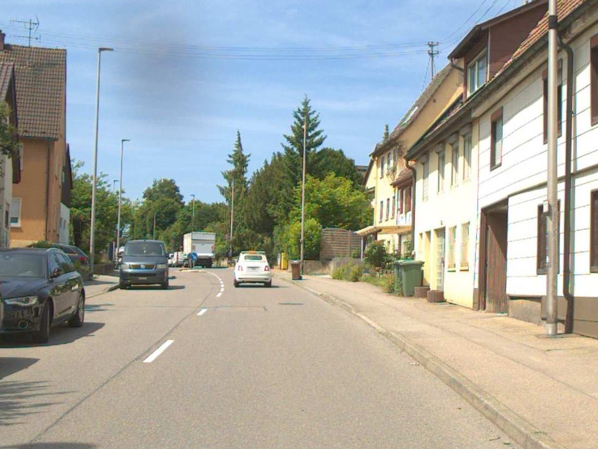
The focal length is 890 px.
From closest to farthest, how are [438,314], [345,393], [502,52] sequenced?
[345,393]
[438,314]
[502,52]

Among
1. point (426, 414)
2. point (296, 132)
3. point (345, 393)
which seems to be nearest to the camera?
point (426, 414)

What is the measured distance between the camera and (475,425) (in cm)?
802

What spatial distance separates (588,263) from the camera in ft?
46.3

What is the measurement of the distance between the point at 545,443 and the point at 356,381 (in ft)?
13.2

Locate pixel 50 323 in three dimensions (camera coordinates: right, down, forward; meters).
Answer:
(-3.94, 1.48, 14.08)

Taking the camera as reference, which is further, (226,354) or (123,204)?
(123,204)

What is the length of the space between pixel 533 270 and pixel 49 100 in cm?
3774

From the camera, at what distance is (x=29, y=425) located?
306 inches

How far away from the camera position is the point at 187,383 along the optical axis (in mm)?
10303

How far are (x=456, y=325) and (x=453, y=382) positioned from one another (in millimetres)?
6417

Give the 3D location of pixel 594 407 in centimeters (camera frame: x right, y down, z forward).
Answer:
(270, 159, 798)

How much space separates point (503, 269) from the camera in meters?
21.2

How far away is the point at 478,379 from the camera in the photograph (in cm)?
974

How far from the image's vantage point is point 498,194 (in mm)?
19931

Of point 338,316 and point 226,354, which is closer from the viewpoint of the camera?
point 226,354

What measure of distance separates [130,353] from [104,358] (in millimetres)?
534

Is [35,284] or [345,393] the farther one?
[35,284]

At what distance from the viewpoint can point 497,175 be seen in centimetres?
2011

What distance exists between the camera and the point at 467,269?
75.0 feet

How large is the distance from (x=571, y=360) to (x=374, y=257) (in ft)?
95.4

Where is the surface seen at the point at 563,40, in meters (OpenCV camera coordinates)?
(4.56, -3.02, 15.22)

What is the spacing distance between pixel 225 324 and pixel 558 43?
27.6ft
